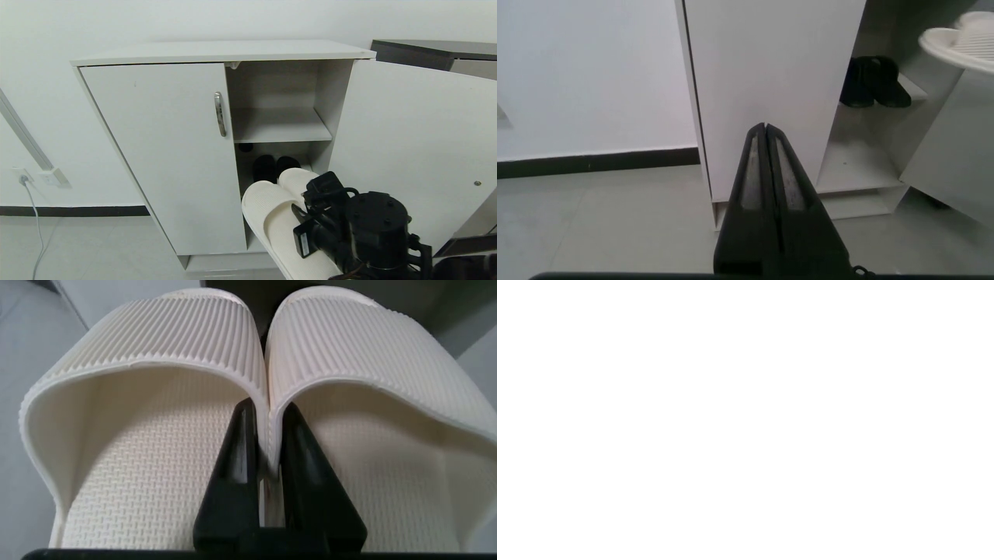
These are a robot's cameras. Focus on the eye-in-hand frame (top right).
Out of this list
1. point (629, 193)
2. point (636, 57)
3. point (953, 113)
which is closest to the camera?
point (953, 113)

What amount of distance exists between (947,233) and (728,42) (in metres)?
0.722

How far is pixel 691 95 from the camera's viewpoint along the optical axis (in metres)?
0.358

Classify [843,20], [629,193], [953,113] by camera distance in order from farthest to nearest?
[629,193] → [953,113] → [843,20]

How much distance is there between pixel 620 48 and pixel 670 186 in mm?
383

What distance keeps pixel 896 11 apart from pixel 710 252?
71.4cm

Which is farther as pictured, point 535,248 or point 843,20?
point 535,248

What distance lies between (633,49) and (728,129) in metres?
0.333

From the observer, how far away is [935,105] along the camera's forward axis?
48.8 cm

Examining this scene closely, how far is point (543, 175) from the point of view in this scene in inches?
29.90

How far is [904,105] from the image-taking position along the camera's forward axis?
0.473 metres

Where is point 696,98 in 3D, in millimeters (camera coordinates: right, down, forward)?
(-69, -65, 364)

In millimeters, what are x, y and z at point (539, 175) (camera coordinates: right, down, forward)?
(-619, 95, 760)

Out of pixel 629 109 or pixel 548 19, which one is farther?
pixel 629 109

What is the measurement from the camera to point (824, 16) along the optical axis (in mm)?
320

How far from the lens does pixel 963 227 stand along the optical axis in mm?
656

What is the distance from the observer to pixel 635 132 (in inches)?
28.14

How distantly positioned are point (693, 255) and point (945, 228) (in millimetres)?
647

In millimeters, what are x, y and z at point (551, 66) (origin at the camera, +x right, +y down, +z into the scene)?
(-441, -177, 576)

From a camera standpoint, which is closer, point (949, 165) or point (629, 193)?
point (949, 165)

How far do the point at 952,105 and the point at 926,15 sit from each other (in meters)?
0.198

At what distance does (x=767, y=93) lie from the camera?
1.252 ft

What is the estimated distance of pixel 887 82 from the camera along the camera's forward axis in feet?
1.697
